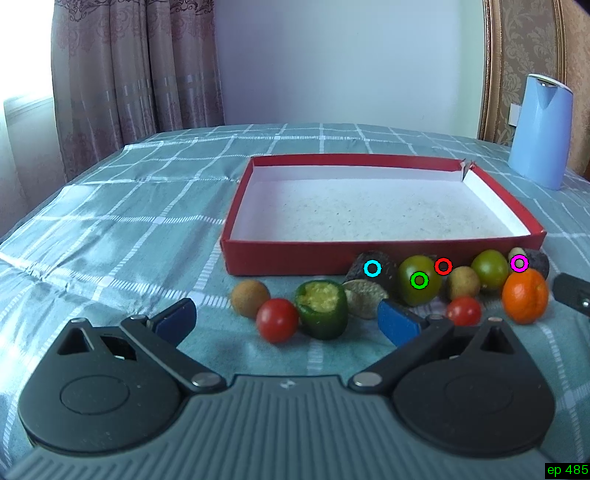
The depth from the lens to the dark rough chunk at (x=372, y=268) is 16.9 cm.
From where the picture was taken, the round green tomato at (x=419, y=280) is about 16.9 cm away.
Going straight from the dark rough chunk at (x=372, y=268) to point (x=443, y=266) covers 8.1 cm.
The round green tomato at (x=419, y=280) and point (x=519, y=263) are 10.5 cm apart.
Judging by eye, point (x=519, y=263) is 16.9 cm from the camera.
